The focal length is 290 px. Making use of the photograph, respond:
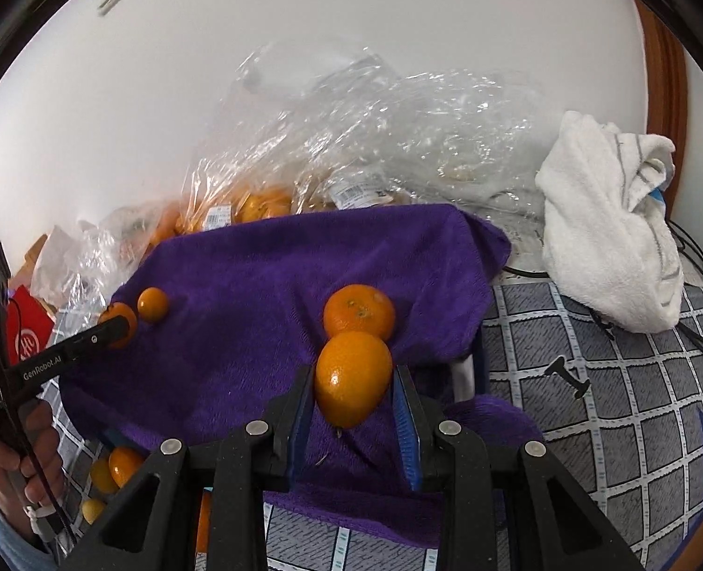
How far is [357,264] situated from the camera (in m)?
0.223

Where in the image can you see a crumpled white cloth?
(614, 234)

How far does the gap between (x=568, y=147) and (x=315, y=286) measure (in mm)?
237

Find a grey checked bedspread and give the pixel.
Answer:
(628, 402)

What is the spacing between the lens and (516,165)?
250mm

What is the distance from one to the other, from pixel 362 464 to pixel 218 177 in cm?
36.6

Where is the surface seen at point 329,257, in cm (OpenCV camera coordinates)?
(-1.8, -2.3, 23.8)

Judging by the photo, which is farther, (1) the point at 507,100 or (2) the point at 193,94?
(2) the point at 193,94

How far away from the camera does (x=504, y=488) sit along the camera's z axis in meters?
0.057

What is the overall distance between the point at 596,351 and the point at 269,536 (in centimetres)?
21.7

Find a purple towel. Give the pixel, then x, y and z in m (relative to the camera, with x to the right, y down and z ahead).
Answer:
[264,281], at (-0.075, -0.004, 0.241)

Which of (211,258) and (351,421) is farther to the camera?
(211,258)

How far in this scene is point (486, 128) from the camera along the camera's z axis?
0.800 ft

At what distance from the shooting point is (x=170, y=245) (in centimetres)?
28.3

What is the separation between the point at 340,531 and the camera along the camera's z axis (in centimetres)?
10.0

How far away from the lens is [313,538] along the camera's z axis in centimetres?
9.8

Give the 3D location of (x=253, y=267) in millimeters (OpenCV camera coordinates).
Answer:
(-92, -18, 259)

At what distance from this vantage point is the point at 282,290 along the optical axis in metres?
0.226

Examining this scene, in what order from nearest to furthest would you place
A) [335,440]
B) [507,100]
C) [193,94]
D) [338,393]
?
[338,393], [335,440], [507,100], [193,94]

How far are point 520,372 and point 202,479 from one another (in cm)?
15.9
